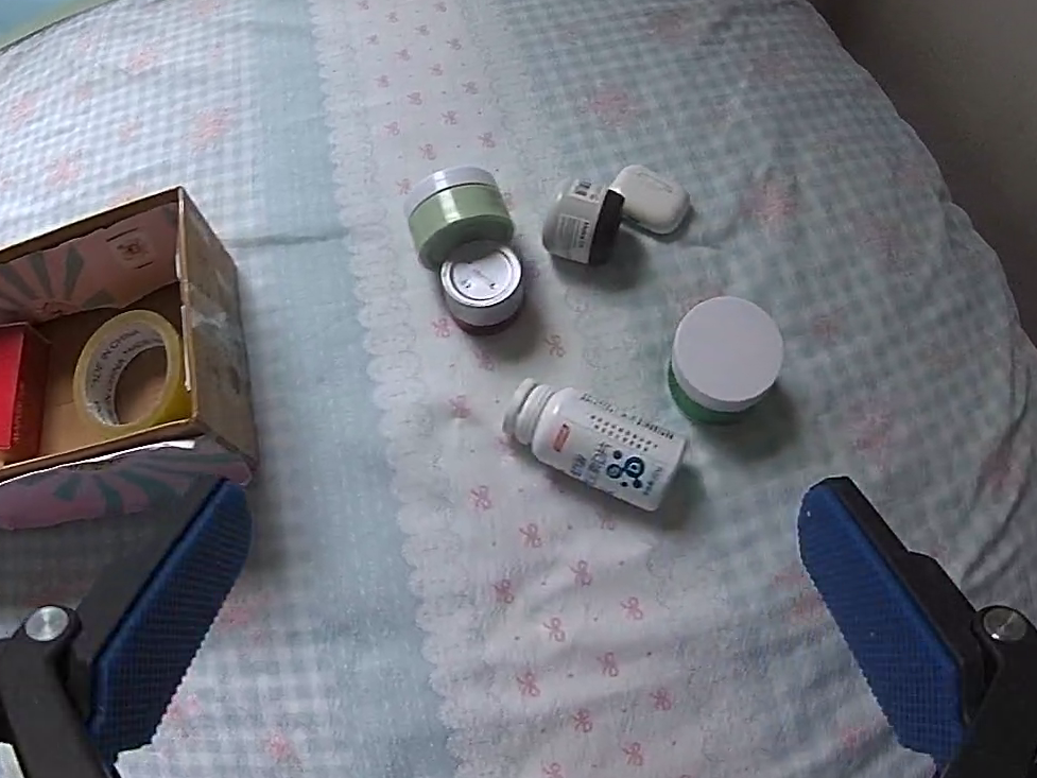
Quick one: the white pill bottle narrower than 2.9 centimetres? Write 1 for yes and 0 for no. 0
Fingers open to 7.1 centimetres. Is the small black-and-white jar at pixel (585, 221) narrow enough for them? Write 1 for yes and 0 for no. 1
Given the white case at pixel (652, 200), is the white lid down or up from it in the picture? Down.
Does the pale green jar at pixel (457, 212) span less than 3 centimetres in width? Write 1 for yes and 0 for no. 0
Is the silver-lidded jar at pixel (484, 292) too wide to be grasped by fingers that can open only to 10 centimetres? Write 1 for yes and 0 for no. 0
